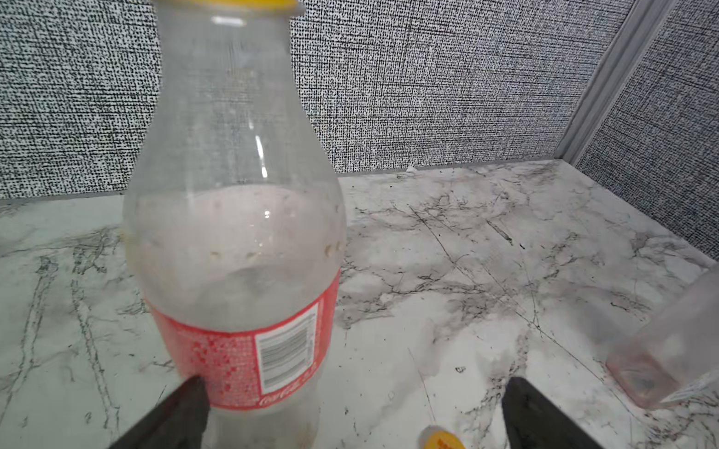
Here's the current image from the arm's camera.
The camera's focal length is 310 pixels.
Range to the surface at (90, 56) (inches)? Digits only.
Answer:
12.0
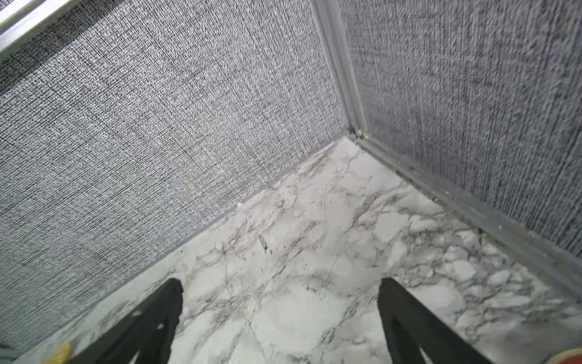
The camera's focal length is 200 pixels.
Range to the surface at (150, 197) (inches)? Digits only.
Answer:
20.3
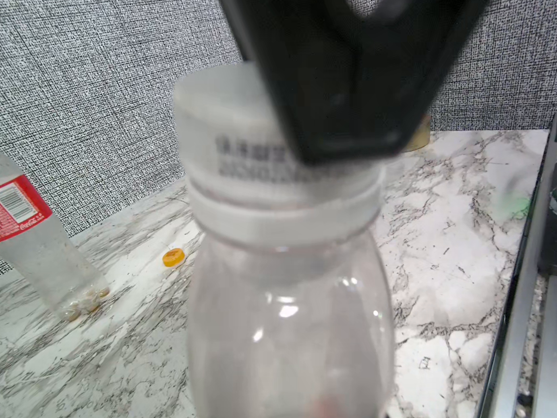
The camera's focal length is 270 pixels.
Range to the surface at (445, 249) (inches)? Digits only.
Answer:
10.9
